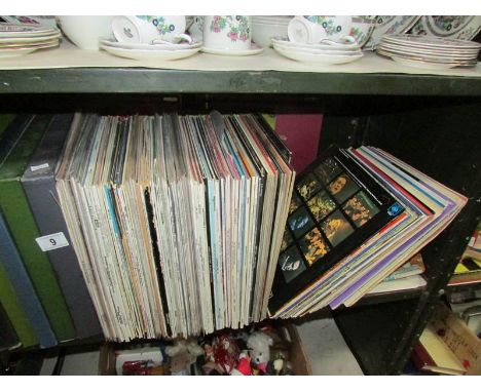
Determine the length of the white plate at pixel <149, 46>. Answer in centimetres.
12.9 centimetres.

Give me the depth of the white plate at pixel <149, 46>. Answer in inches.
19.8 inches.

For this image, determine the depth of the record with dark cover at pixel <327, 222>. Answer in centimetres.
76.2 centimetres.

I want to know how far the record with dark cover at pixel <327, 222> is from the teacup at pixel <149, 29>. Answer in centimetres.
46.3 centimetres.

